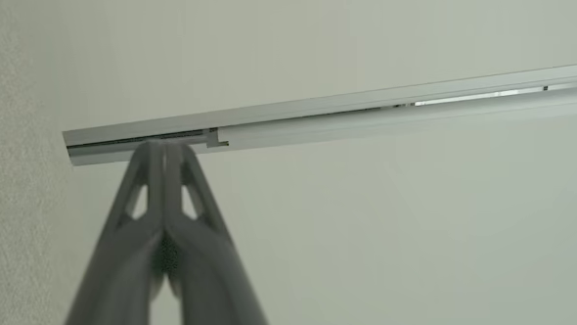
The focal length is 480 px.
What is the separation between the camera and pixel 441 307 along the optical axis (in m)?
0.907

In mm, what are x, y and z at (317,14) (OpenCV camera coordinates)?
(38, -203, 666)

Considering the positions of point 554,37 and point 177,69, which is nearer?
point 177,69

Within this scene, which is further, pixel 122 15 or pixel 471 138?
pixel 471 138

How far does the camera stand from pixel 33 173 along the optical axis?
30.7 cm

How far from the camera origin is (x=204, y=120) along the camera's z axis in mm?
723

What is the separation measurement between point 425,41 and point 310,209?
1.024 feet

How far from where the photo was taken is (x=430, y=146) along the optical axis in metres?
0.793

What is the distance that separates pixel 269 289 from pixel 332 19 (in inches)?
18.91

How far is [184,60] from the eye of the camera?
0.669 m

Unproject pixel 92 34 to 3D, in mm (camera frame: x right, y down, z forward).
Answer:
(-275, -182, 630)

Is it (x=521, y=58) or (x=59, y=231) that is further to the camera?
(x=521, y=58)

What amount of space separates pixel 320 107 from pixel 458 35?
0.681 feet

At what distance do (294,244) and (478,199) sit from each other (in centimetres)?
29.5

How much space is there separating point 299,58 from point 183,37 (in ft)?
0.551

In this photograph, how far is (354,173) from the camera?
0.802m

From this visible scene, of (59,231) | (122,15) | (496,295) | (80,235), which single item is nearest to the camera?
(59,231)

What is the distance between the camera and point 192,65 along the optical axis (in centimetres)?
67.4

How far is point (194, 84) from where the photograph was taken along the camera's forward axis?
69.0cm

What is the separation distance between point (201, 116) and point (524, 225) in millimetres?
538

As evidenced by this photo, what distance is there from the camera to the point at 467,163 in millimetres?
814

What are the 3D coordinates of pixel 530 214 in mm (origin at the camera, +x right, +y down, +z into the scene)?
(366, 78, 847)

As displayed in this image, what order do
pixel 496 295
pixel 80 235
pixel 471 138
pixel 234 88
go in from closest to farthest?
pixel 80 235 < pixel 234 88 < pixel 471 138 < pixel 496 295
